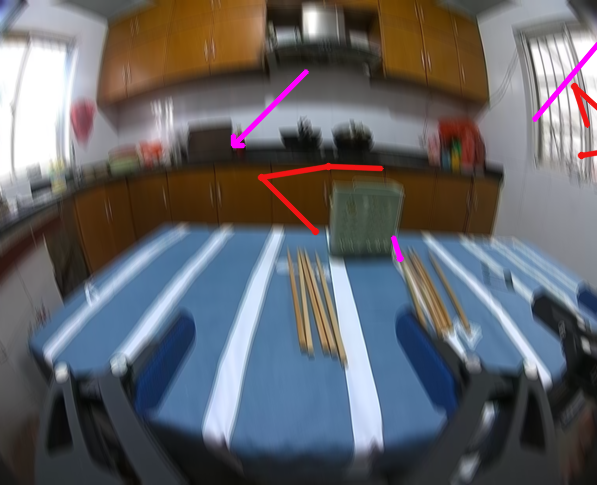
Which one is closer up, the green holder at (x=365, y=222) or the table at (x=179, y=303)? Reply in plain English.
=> In the depth comparison of the green holder at (x=365, y=222) and the table at (x=179, y=303), the closer one is the table.
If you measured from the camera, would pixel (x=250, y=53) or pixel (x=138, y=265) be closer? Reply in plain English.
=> Looking at pixel (x=250, y=53) and pixel (x=138, y=265), what sits nearer the lens is pixel (x=138, y=265).
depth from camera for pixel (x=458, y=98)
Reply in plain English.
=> Along the camera's viewing axis, pixel (x=458, y=98) is 1.58 m out.
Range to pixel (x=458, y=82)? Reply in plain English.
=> Pixel (x=458, y=82) appears at a camera distance of 1.37 m.
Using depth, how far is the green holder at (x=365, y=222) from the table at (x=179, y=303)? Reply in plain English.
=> The real-world distance between the green holder at (x=365, y=222) and the table at (x=179, y=303) is approximately 0.34 m.
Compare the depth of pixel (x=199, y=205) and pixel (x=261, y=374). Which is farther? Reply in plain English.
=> Of pixel (x=199, y=205) and pixel (x=261, y=374), the more remote from the camera is pixel (x=199, y=205).
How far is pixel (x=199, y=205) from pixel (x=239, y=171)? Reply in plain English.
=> A string stretched from pixel (x=199, y=205) to pixel (x=239, y=171) would measure 0.37 m.
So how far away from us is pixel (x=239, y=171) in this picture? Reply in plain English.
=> The estimated depth of pixel (x=239, y=171) from the camera is 1.48 m.
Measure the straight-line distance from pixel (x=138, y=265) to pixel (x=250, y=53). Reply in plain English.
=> The distance separating pixel (x=138, y=265) and pixel (x=250, y=53) is roughly 1.70 m.
